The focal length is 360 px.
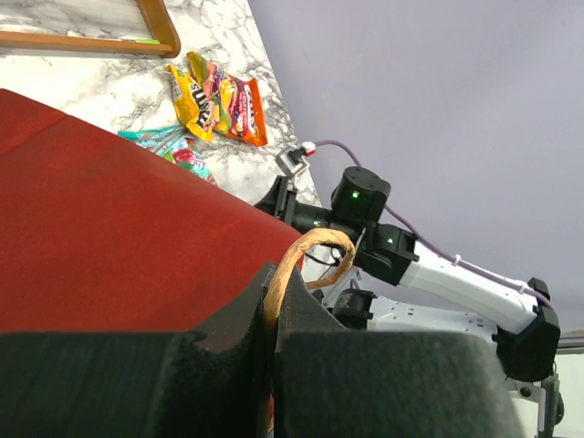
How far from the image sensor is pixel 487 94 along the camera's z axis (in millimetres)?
700

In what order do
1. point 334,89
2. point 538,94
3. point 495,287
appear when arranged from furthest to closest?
point 334,89 > point 538,94 > point 495,287

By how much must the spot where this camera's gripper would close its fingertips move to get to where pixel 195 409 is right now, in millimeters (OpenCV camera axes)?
(-4, 2, -111)

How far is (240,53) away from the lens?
74.2cm

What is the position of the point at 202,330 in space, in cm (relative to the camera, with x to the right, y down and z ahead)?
(-2.0, 2.3, 7.8)

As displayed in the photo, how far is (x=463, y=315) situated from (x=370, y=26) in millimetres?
608

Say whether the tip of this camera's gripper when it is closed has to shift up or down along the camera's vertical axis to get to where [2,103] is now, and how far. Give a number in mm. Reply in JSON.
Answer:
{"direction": "up", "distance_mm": 114}

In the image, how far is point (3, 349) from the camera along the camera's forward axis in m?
0.032

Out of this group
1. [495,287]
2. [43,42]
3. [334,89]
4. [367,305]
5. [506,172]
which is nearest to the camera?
[43,42]

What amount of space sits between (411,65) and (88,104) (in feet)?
2.019

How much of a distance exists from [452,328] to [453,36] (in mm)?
557

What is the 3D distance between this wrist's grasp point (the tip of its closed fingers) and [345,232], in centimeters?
37.5

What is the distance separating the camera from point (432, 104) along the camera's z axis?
749 mm

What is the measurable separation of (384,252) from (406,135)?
399 mm

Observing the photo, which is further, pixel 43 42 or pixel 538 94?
pixel 538 94

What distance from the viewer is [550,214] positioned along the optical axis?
713mm

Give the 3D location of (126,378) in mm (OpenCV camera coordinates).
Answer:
(-15, 13, 30)

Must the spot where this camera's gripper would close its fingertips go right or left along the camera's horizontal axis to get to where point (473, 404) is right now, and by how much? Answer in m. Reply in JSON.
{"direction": "right", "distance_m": 0.022}

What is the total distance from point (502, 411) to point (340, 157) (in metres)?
0.863

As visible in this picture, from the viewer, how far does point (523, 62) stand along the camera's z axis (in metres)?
0.660

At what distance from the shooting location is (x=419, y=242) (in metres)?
0.520

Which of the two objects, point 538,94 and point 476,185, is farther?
point 476,185

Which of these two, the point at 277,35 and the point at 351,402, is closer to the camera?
the point at 351,402

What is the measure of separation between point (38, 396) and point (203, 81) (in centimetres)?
62.0

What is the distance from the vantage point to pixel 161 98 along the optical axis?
534 millimetres

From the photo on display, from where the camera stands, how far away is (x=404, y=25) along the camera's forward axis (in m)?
0.729

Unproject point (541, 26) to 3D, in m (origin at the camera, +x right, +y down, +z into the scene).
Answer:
(0.441, -0.354, 0.634)
